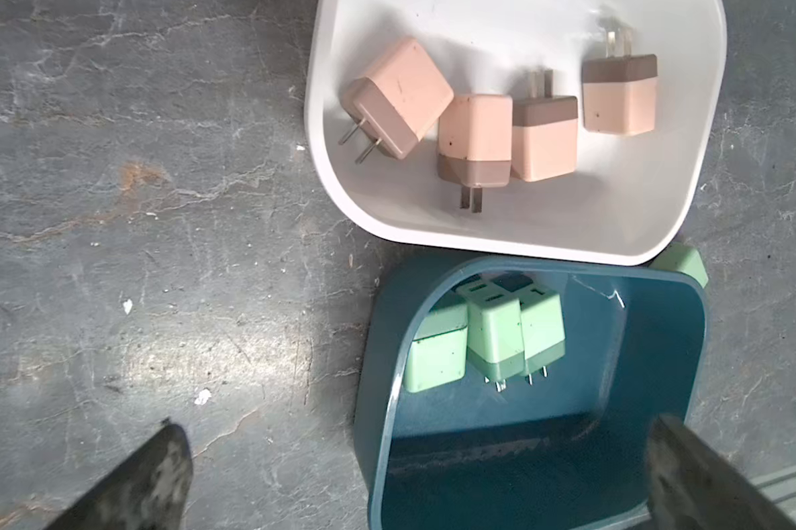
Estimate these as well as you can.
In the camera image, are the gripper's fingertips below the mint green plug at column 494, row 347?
Yes
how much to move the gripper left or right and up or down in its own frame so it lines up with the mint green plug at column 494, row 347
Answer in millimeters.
Right 52 millimeters and down 107 millimeters
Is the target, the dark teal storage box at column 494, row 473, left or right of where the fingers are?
Right
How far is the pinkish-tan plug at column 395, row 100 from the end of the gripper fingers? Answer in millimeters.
164 millimeters
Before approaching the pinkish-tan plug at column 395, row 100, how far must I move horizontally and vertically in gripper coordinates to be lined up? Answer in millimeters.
Left 7 millimeters and up 32 millimeters
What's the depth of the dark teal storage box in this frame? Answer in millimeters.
312 millimeters
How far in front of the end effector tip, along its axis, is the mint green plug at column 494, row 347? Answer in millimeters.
149 millimeters
